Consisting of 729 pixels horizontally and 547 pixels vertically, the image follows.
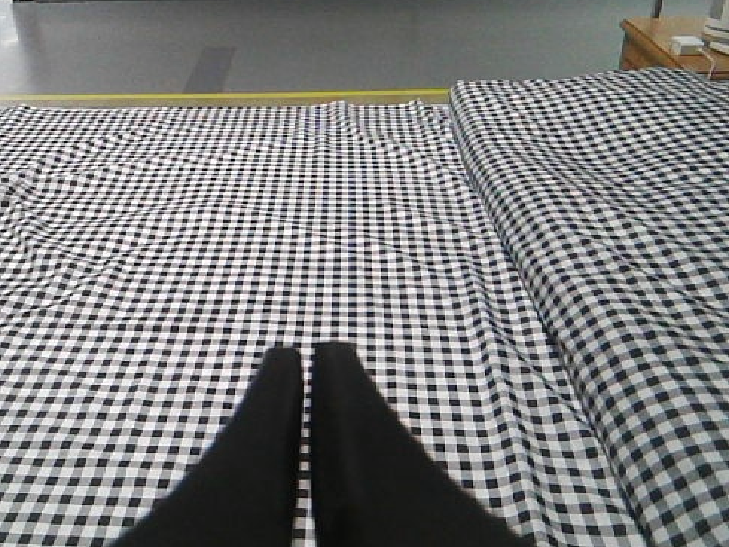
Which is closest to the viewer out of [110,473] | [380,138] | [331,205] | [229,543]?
[229,543]

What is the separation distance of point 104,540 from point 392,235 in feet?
1.837

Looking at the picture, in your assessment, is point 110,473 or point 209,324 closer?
point 110,473

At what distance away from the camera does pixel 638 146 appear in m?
1.115

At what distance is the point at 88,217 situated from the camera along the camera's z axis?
3.477 feet

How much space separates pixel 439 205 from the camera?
1105mm

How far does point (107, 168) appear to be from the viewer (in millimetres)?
1199

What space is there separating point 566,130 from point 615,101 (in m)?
0.119

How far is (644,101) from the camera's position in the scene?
4.019ft

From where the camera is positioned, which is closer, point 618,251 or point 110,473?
point 110,473

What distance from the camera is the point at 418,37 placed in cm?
347.1

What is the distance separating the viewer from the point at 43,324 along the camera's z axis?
0.849 meters

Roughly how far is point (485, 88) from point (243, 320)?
0.732 m

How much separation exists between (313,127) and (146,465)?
82.4cm

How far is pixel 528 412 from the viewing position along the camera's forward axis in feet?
2.444

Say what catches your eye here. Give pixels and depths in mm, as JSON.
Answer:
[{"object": "orange-brown bedside table", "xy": [653, 33], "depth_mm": 1843}]

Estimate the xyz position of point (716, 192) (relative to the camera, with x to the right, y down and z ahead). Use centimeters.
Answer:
(44.4, -10.5, 97.4)

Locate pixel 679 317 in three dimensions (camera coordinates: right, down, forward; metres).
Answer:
(0.306, 0.041, 0.757)
